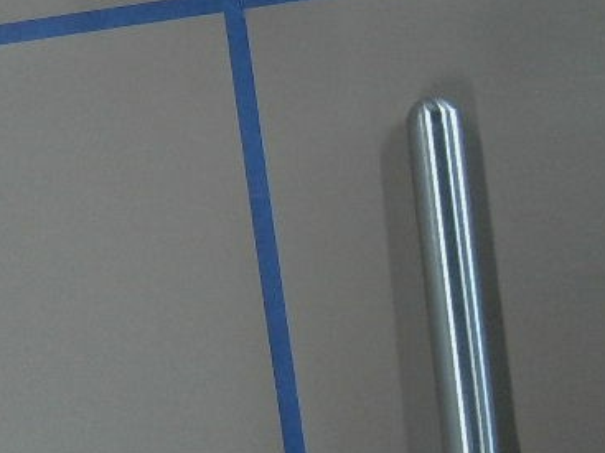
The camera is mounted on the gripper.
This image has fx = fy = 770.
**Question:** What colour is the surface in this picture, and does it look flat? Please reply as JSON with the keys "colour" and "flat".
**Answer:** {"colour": "grey", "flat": true}

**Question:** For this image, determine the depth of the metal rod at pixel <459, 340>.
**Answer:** 13.8in

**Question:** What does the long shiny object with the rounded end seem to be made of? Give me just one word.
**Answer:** Metal

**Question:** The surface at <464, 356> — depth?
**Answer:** 13.8in

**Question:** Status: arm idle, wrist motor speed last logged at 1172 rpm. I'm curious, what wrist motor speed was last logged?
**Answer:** 1172 rpm

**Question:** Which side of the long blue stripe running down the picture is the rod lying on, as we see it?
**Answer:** To the right of it

